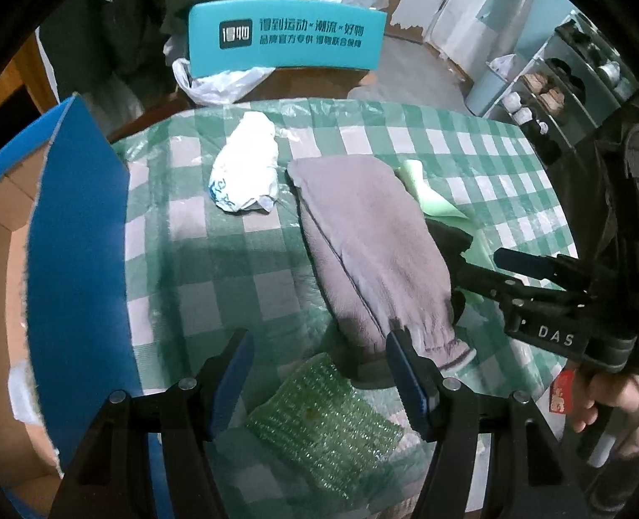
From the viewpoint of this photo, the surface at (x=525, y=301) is 10cm away.
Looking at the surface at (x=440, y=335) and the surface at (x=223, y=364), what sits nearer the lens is the surface at (x=223, y=364).
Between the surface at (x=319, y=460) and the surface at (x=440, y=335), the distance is 12cm.
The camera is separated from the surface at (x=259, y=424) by 14cm.
